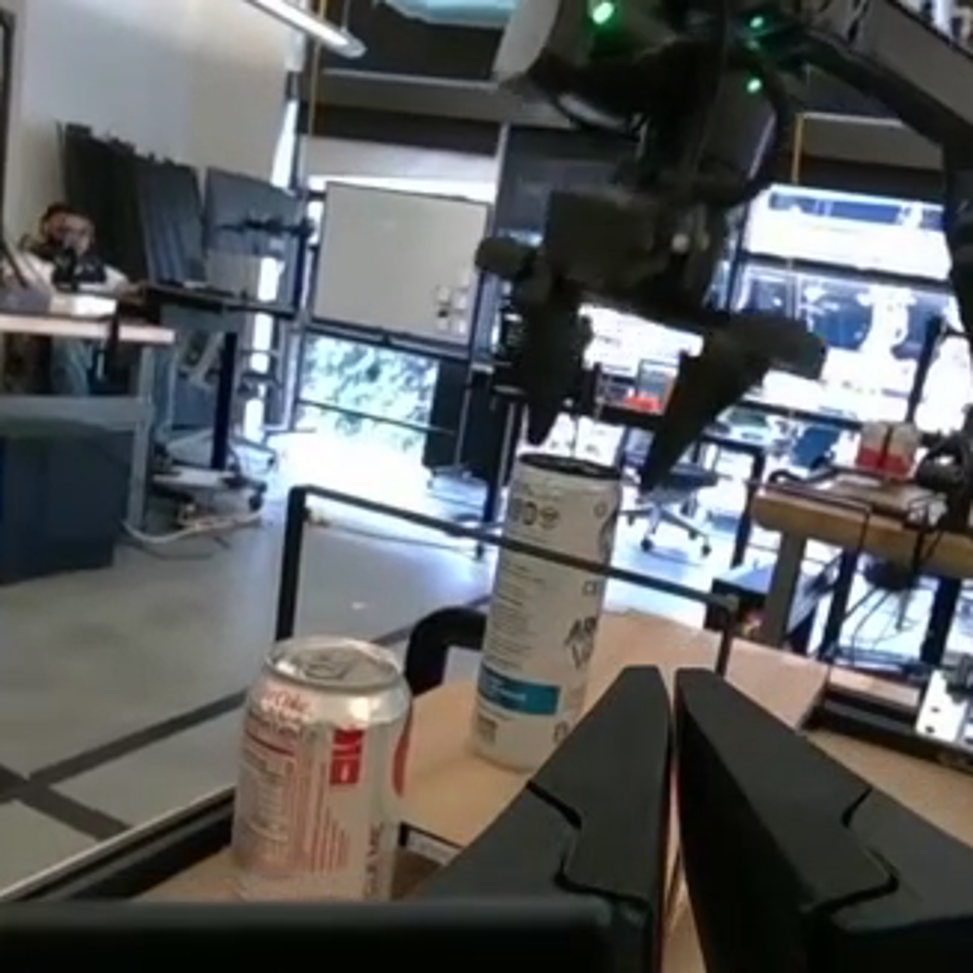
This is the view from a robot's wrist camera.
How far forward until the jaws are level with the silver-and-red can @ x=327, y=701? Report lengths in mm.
228mm

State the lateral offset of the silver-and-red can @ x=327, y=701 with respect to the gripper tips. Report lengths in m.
0.106m left

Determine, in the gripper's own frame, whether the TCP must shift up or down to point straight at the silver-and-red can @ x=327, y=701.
down

